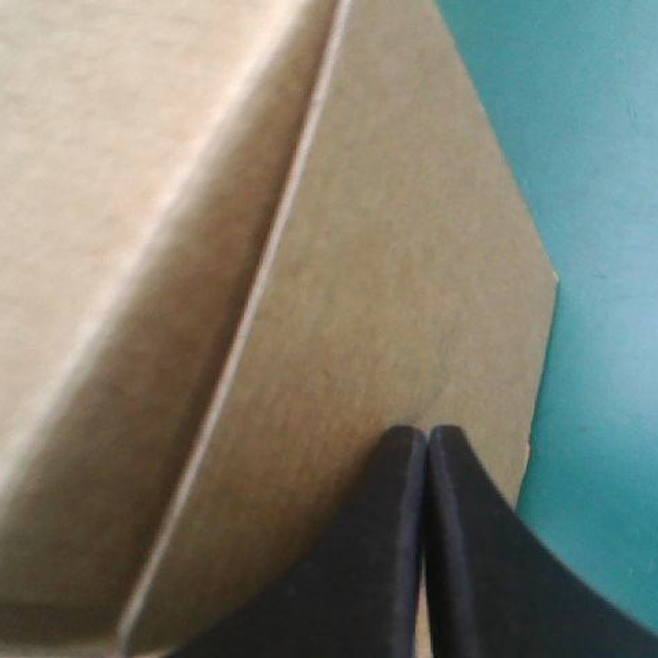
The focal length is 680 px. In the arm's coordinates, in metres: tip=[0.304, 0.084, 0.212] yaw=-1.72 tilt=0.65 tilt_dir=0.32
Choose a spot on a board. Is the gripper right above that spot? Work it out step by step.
Board: pixel (366, 274)
Going straight down, the gripper lands at: (527, 461)
Gap right in the image ≈ -0.002 m
Gap up in the image ≈ 0.031 m
Image right, in the arm's axes = (cos(yaw), sin(yaw)) = (cos(-1.72), sin(-1.72)) = (-0.149, -0.989)
Image up, in the arm's axes = (-sin(yaw), cos(yaw)) = (0.989, -0.149)
Move = gap right · image right + gap up · image up = -0.002 · (-0.149, -0.989) + 0.031 · (0.989, -0.149) = (0.031, -0.003) m
Target = tip + move = (0.304, 0.084) + (0.031, -0.003) = (0.335, 0.081) m
Length of the move = √(0.031² + (-0.003)²) = 0.031 m
Lined up (within 0.02 m)? 0.031 ≥ 0.02, so no
